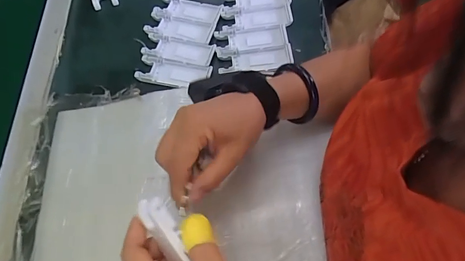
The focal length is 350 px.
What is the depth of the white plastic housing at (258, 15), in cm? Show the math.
Endpoints: (231, 17), (291, 13)
Physical size ≈ 9.1 cm
Apparent size = √((291 - 231)² + (17 - 13)²) = 60 px
Distance from the camera = focal length · physical size / apparent size = 350 · 9.1 / 60 = 53.1 cm
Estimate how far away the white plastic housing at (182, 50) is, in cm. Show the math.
Endpoints: (141, 49), (212, 59)
Physical size ≈ 10.5 cm
Apparent size = √((212 - 141)² + (59 - 49)²) = 72 px
Distance from the camera = focal length · physical size / apparent size = 350 · 10.5 / 72 = 51.0 cm
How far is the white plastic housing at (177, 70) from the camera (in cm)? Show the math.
Endpoints: (141, 58), (212, 71)
Physical size ≈ 10.2 cm
Apparent size = √((212 - 141)² + (71 - 58)²) = 72 px
Distance from the camera = focal length · physical size / apparent size = 350 · 10.2 / 72 = 49.6 cm
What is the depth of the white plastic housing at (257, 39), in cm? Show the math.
Endpoints: (217, 47), (287, 34)
Physical size ≈ 10.4 cm
Apparent size = √((287 - 217)² + (47 - 34)²) = 71 px
Distance from the camera = focal length · physical size / apparent size = 350 · 10.4 / 71 = 51.3 cm
